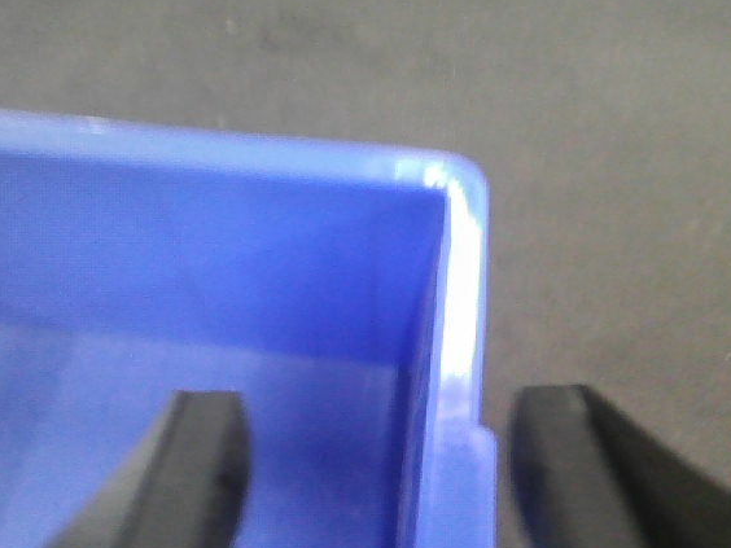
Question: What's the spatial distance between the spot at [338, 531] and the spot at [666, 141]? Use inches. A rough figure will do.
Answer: Somewhere around 16 inches.

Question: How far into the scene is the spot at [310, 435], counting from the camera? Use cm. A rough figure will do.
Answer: 39 centimeters from the camera.

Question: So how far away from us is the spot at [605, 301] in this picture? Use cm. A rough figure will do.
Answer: Roughly 45 centimeters.

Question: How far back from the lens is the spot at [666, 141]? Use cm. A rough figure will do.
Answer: Looks like 53 centimeters.

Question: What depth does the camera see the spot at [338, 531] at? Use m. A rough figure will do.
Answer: Maybe 0.36 meters.

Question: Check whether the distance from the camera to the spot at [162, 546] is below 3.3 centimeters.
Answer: no

